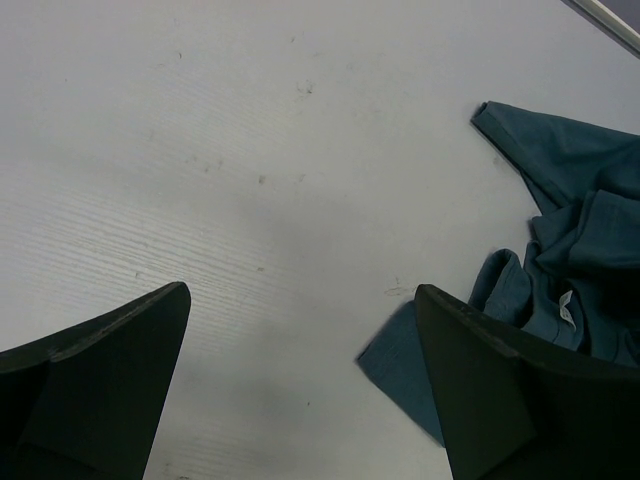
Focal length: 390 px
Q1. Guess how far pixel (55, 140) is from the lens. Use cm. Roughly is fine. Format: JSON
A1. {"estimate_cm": 23}

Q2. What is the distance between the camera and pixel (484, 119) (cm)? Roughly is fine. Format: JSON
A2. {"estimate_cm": 36}

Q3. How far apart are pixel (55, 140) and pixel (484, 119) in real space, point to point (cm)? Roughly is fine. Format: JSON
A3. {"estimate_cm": 34}

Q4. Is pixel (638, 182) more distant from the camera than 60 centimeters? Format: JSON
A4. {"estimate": false}

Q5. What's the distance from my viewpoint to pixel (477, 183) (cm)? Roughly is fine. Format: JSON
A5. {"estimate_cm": 35}

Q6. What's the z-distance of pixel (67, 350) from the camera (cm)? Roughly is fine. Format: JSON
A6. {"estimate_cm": 8}

